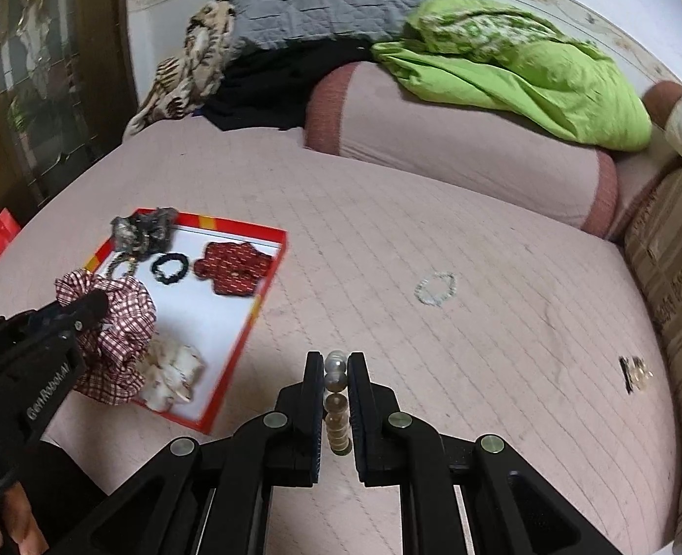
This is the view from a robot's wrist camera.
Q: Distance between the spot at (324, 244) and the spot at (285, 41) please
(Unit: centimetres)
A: about 61.3 cm
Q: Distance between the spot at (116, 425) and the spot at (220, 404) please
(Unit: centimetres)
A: about 12.1 cm
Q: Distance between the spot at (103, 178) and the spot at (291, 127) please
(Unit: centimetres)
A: about 49.3 cm
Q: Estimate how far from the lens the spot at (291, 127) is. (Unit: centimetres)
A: about 69.8 cm
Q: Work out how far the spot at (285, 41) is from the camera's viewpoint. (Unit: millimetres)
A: about 604 mm
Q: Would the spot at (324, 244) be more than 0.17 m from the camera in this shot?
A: yes
